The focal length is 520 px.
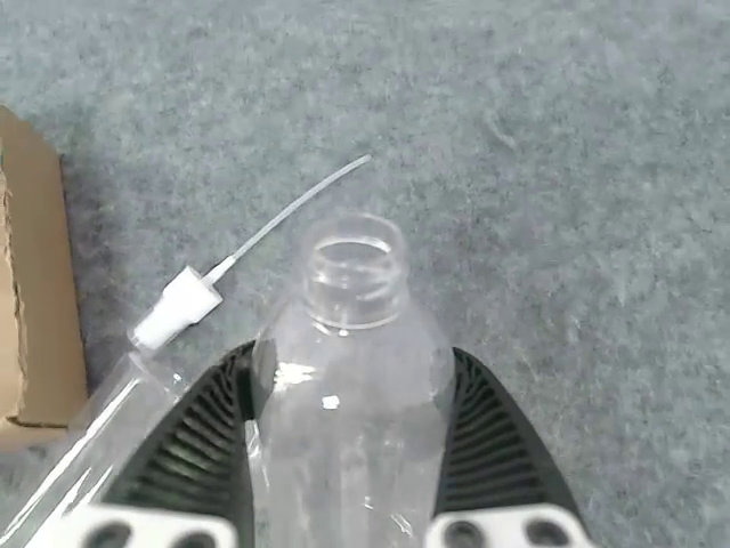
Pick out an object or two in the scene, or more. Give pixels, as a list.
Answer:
- uncapped clear bottle [348, 401]

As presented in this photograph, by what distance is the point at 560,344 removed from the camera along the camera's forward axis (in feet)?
0.760

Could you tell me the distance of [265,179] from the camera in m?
0.268

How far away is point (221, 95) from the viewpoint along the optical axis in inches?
11.15

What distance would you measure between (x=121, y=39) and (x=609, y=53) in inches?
10.59

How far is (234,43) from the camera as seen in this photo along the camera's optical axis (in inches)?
11.44

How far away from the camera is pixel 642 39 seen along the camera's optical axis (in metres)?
0.265

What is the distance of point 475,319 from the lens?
23.9 centimetres

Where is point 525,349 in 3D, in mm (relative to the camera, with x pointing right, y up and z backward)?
(74, -35, -233)

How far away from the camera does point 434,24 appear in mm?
281

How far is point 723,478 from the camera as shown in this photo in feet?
0.691

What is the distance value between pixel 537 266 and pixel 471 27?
135mm

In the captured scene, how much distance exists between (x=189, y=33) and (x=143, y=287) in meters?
0.148

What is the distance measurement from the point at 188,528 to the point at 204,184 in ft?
0.722

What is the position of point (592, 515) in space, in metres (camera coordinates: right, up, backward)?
(0.095, -0.099, -0.212)
